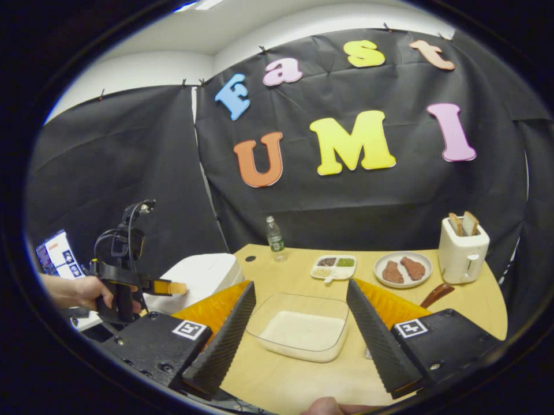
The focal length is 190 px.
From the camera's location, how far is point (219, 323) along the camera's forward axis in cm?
8.3

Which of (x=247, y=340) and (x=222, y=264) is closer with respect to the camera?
(x=247, y=340)

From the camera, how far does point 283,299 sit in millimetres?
431

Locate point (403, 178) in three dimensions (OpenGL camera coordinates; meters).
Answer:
(0.515, 0.142, -0.624)

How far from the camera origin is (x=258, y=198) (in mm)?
1015

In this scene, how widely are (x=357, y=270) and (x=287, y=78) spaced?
1100 millimetres

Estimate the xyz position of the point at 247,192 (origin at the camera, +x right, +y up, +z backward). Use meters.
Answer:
(-0.167, 0.098, -1.038)

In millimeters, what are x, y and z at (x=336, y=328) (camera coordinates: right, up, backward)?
(126, -319, -321)

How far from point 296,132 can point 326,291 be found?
79.2 cm

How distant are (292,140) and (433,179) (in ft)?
2.236

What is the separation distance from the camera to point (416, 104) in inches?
19.98

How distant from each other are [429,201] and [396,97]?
55.6 centimetres

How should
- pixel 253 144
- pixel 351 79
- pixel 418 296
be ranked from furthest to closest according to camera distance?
pixel 253 144 → pixel 351 79 → pixel 418 296

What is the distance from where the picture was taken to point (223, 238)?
116.2 centimetres

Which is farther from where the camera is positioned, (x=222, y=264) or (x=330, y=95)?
(x=330, y=95)

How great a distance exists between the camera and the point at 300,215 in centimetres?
90.9

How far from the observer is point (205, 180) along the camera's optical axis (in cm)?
113.1

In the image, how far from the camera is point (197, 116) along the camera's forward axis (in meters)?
1.088

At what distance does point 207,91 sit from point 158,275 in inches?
60.31

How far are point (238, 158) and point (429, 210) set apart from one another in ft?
3.315

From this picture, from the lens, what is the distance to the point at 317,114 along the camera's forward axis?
2.507 ft

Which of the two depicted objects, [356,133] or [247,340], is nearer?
[247,340]

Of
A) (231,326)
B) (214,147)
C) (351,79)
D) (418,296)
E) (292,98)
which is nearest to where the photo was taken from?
(231,326)
